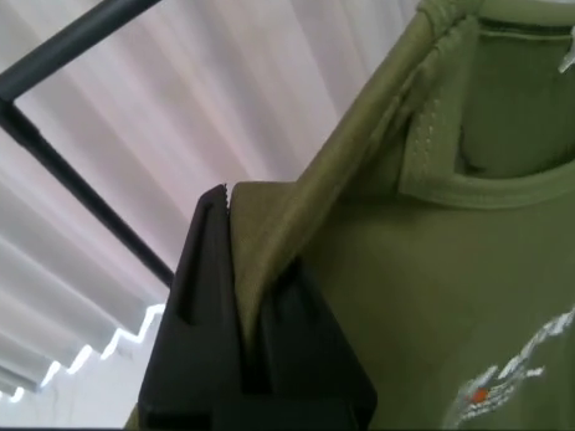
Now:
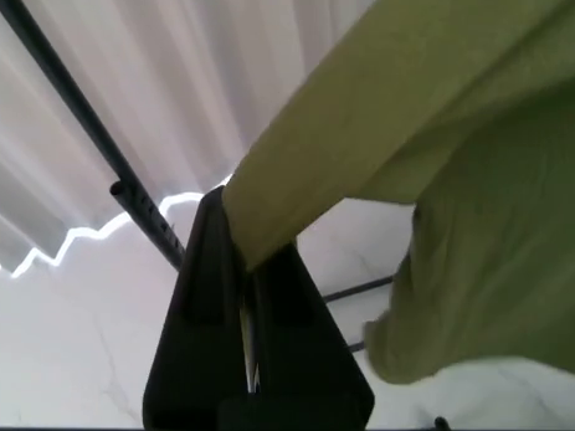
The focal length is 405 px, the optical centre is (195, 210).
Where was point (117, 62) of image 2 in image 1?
[173, 164]
